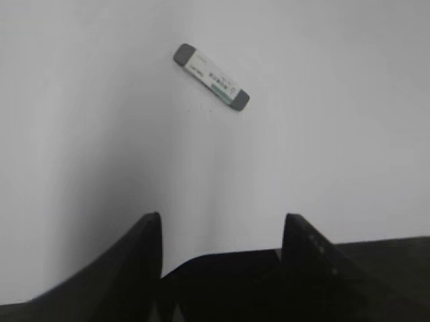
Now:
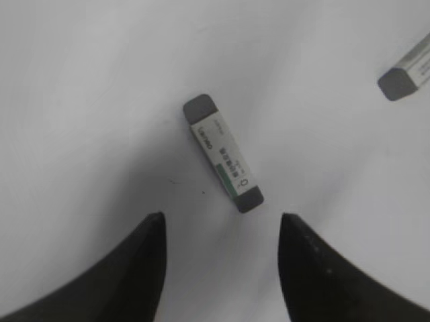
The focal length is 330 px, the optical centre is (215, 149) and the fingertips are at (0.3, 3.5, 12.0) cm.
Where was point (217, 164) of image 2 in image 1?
[211, 84]
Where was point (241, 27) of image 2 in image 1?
out of view
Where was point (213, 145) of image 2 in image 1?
[204, 72]
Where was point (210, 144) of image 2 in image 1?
[201, 73]
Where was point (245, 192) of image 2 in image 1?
[236, 96]
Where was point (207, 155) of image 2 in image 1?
[202, 81]
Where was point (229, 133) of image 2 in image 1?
[210, 61]
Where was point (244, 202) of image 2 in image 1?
[238, 103]
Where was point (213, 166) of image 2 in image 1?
[209, 87]
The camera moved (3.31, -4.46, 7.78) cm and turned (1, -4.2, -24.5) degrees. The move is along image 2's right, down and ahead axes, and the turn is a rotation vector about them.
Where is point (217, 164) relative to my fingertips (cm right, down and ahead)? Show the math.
In image 1: (211, 84)
Lens distortion: small
With the camera's turn undone = (211, 84) rotated by (-1, 4.2, 24.5) degrees = (261, 99)
Shift in y = 99 - 164 = -65 px
Pixels from centre = 99 - 149 = -50 px
Depth = (focal length × move down - pixels from centre × move ahead) / shift = (330 × (-4.46) - (-50) × 7.78) / (-65) = (-1471.8 - (-389)) / (-65) = -1082.8 / (-65) = 16.7 cm
Right of the camera = (x - centre x) × depth / focal length = (217 - 215) × 16.7 / 330 = 0.1 cm
Down from the camera = (y - centre y) × depth / focal length = (164 - 149) × 16.7 / 330 = 0.8 cm
Offset = (right, down, depth) - fingertips = (0.1, 0.8, 16.7) - (0.3, 3.5, 12.0) = (-0.2, -2.7, 4.7) cm
Would the fingertips close on that exact spot? no
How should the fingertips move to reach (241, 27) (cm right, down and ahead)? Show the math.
In image 1: out of view, so can't triangulate
Estimated depth ≈ 16.3 cm
Right of the camera = (x - centre x) × depth / focal length = (241 - 215) × 16.3 / 330 = 1.3 cm
Down from the camera = (y - centre y) × depth / focal length = (27 - 149) × 16.3 / 330 = -6.0 cm
Offset = (right, down, depth) - fingertips = (1.3, -6.0, 16.3) - (0.3, 3.5, 12.0) = (1.0, -9.5, 4.3) cm
Would the fingertips close on that exact spot? no
